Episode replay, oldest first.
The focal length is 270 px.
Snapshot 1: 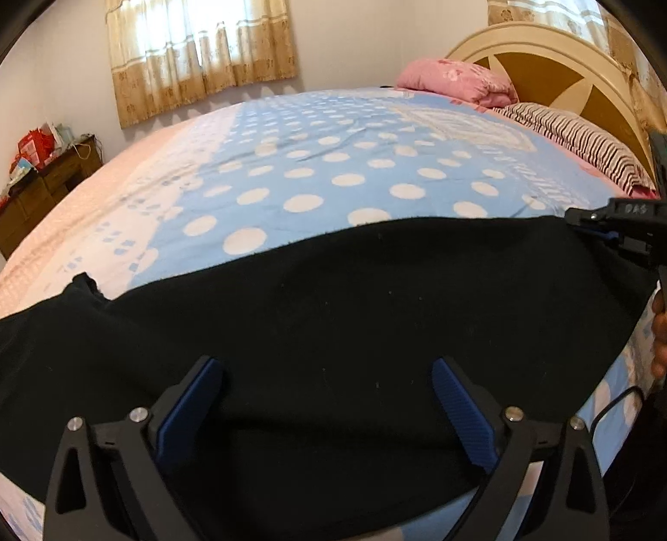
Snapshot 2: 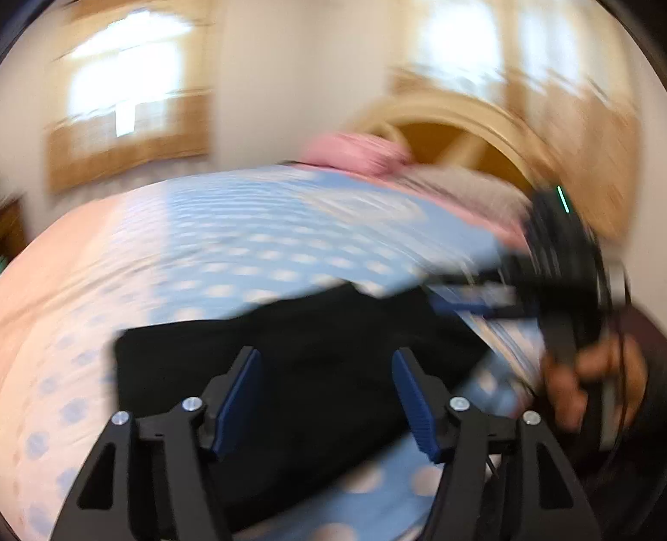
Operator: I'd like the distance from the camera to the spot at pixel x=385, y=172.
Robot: 1.25 meters.
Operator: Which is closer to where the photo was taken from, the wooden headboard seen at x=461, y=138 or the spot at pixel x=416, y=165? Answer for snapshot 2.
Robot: The wooden headboard seen at x=461, y=138.
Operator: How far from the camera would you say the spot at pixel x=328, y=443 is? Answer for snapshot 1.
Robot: 0.08 meters.
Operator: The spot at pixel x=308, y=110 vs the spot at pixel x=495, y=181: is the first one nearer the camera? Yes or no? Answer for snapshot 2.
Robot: No.
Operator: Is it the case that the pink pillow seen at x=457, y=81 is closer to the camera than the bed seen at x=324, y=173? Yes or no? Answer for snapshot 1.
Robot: No.
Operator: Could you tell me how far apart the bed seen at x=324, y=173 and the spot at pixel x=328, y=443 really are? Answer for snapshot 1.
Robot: 0.24 meters.
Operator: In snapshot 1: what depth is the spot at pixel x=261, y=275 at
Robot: 0.13 meters.
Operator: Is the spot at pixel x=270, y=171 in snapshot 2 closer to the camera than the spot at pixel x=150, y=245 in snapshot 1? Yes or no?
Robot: No.
